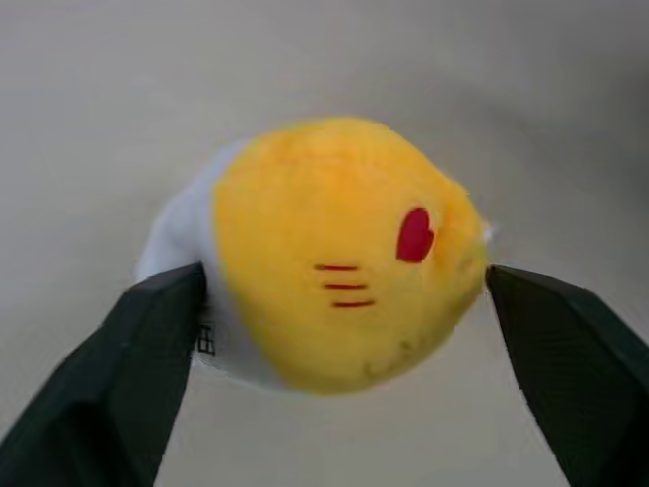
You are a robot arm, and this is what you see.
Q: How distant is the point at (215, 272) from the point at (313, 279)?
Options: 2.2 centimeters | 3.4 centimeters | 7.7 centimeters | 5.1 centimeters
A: 2.2 centimeters
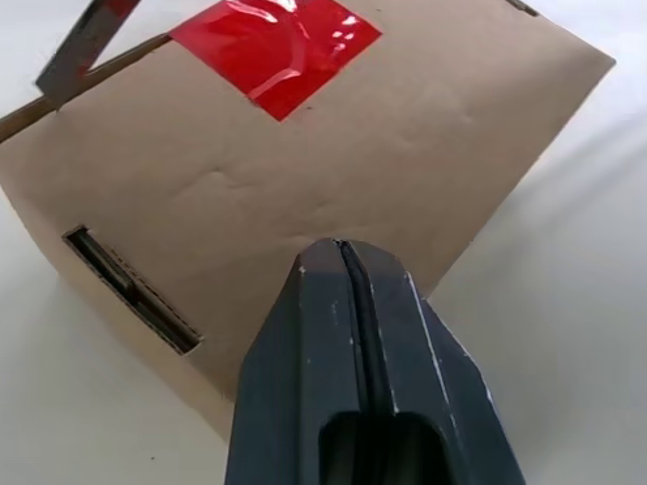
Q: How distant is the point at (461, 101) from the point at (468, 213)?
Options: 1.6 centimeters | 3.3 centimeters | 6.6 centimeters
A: 3.3 centimeters
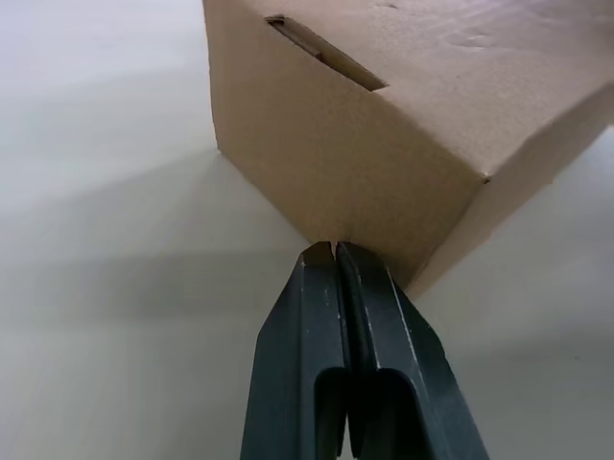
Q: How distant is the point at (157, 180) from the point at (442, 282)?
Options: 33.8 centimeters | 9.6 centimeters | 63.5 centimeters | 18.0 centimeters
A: 9.6 centimeters
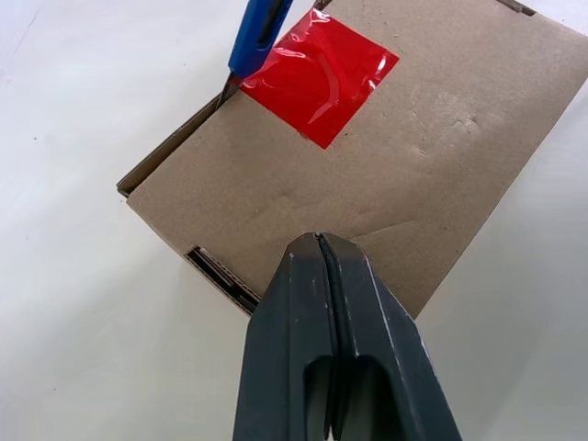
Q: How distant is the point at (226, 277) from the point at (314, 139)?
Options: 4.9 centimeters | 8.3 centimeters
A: 4.9 centimeters
